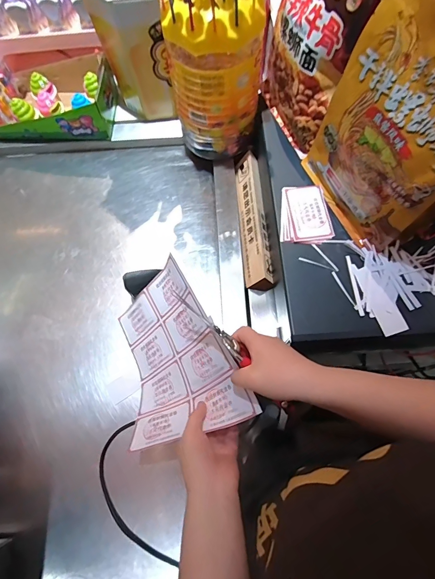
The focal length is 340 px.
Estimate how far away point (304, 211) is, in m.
0.525
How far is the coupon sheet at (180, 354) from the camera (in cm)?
47.6
